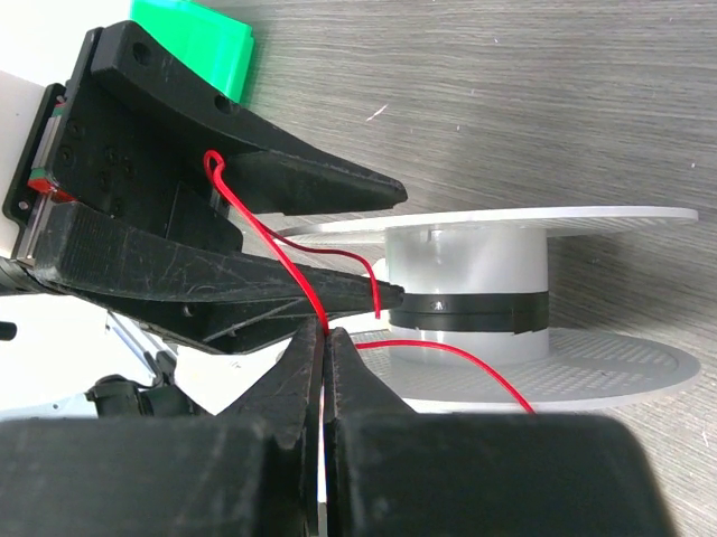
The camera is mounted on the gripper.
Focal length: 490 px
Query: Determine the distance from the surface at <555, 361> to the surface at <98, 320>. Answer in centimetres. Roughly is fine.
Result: 85
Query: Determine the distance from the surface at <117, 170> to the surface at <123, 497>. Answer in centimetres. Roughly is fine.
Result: 15
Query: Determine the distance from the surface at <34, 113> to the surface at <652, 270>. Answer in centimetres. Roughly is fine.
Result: 31
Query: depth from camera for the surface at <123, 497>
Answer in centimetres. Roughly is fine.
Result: 3
